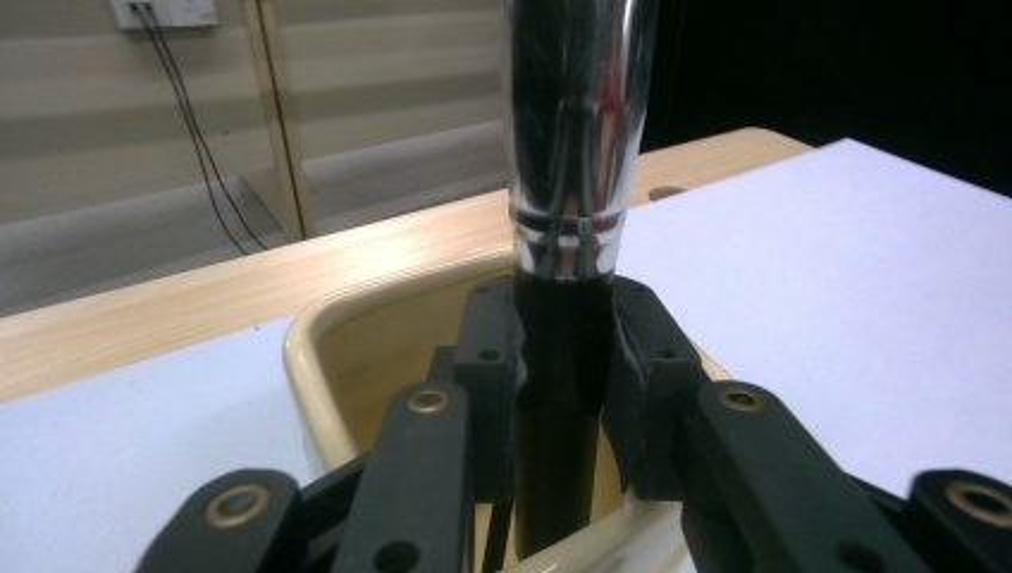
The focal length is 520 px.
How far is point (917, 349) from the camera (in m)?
0.290
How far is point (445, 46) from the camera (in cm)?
142.8
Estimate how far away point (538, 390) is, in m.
0.090
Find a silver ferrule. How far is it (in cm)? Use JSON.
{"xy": [578, 53], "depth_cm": 6.5}
